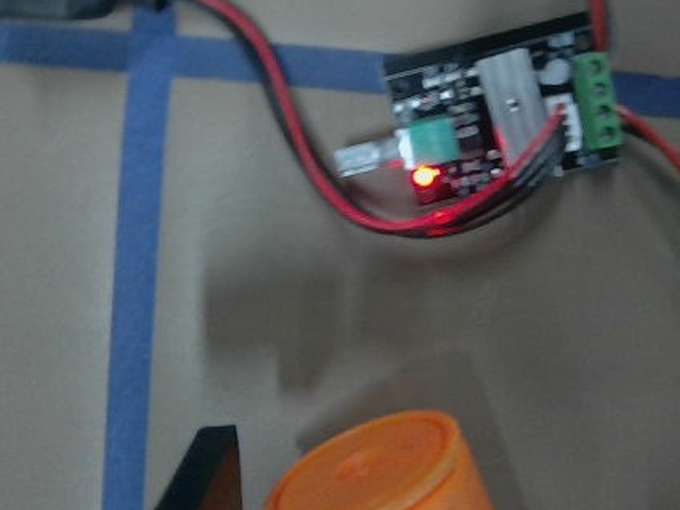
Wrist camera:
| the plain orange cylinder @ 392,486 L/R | left |
